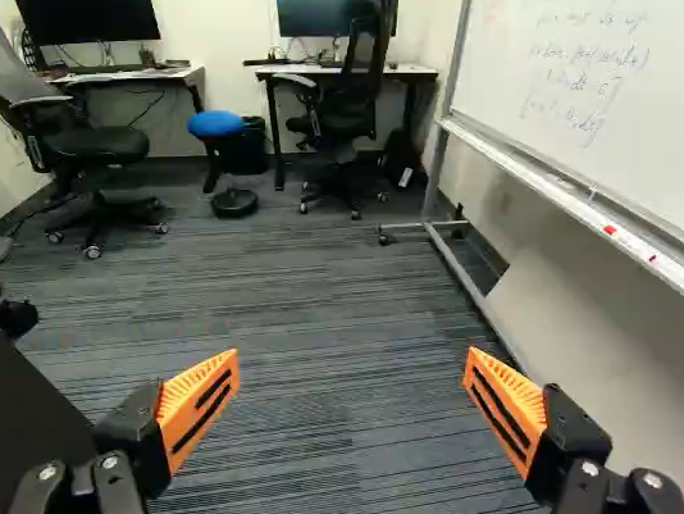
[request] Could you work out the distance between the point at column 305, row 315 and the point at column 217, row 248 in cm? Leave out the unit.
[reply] 79
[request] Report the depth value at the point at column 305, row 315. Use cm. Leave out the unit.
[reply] 135
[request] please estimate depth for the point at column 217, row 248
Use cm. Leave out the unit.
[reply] 180
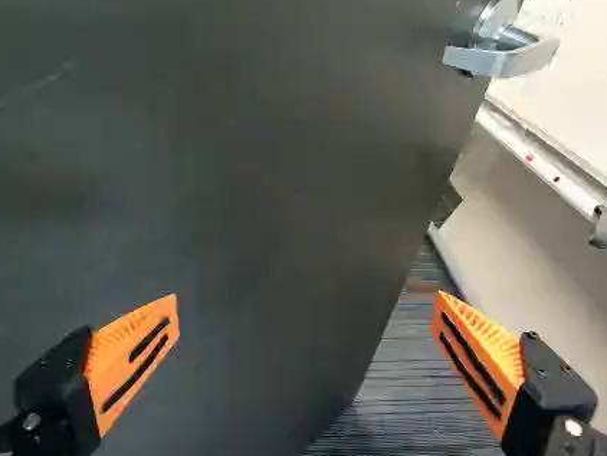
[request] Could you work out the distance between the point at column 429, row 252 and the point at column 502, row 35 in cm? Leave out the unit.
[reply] 134
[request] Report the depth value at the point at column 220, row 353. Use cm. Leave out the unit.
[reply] 38
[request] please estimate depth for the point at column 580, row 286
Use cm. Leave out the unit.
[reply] 95
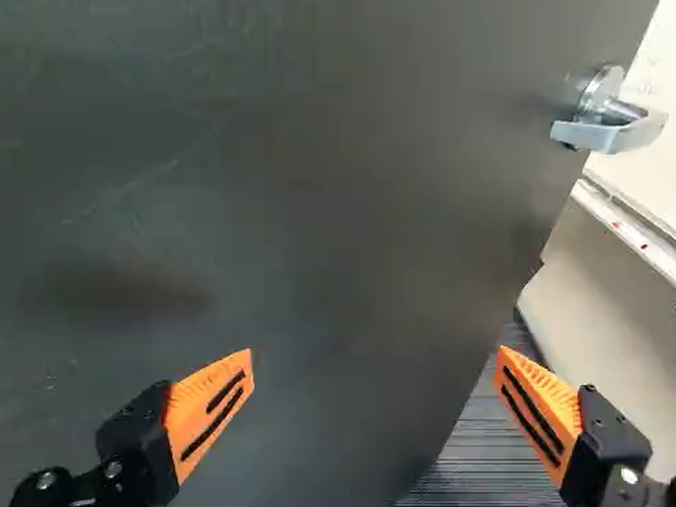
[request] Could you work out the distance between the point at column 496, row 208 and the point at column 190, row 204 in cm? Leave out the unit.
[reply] 30
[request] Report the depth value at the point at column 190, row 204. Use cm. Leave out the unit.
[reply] 17
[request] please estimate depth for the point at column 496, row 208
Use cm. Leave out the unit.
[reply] 34
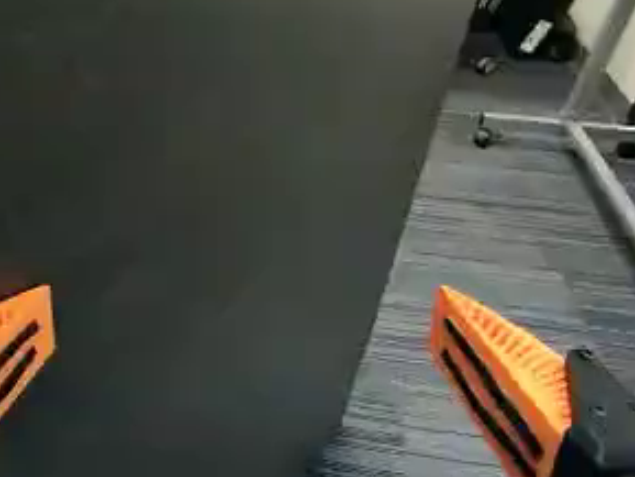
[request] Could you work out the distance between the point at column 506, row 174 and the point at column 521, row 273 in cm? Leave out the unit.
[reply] 44
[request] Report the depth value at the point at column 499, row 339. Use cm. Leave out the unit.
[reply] 16
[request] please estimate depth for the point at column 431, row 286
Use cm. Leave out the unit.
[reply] 144
